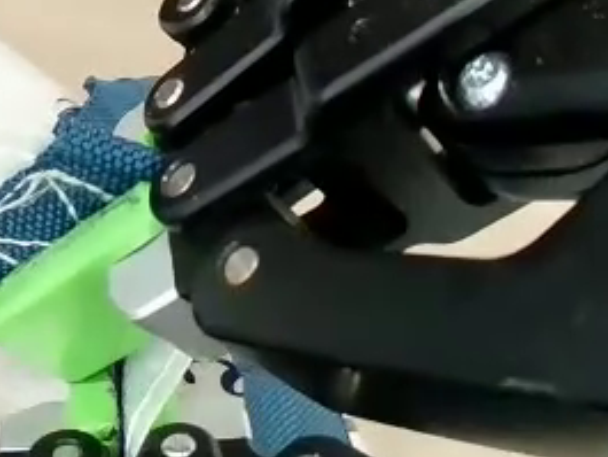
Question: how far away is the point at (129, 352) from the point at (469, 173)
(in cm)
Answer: 5.8 centimetres

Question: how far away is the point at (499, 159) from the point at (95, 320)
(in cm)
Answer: 6.2 centimetres

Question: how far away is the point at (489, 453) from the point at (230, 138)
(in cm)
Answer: 44.4 centimetres

